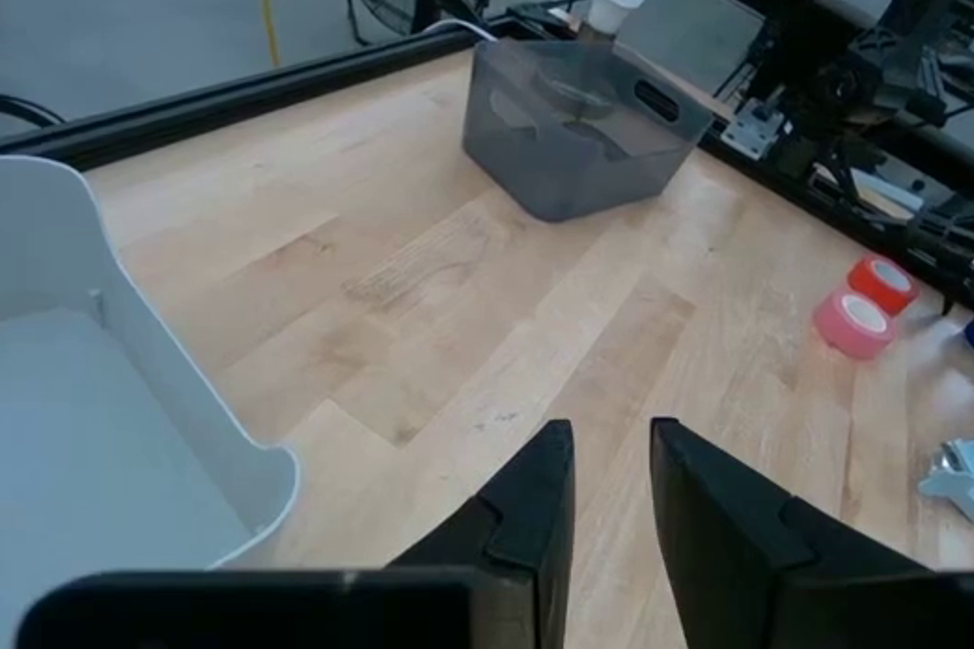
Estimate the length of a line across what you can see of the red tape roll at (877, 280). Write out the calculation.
Physical size ≈ 5.6 cm
Edges: (857, 264), (909, 301)
Apparent size = sqrt((909 - 857)^2 + (301 - 264)^2) = 64 px
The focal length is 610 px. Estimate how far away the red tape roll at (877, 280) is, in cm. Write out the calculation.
Distance from the camera = focal length * physical size / apparent size = 610 * 5.6 / 64 = 53.4 cm
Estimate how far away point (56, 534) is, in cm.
22.4
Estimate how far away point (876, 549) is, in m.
0.063
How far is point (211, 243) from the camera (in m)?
0.347
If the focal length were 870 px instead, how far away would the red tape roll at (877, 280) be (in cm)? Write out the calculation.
Distance from the camera = focal length * physical size / apparent size = 870 * 5.6 / 64 = 76.1 cm
